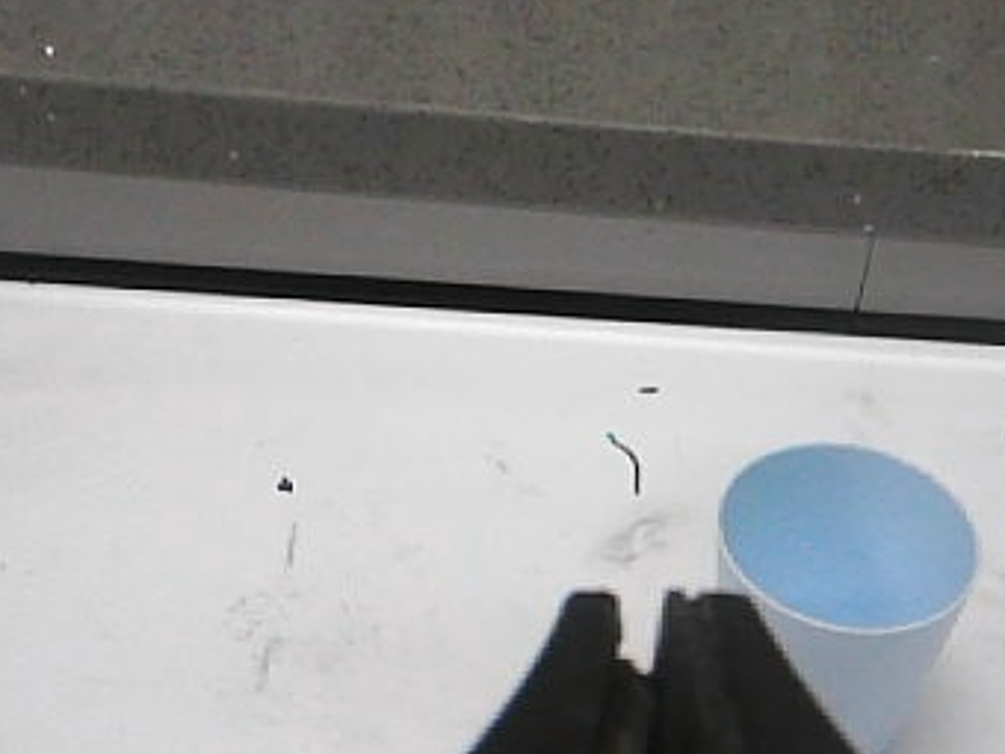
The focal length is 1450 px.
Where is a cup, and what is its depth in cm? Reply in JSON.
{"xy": [843, 542], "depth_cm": 46.0}
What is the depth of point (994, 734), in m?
0.465
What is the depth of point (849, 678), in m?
0.407
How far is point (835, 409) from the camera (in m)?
0.585
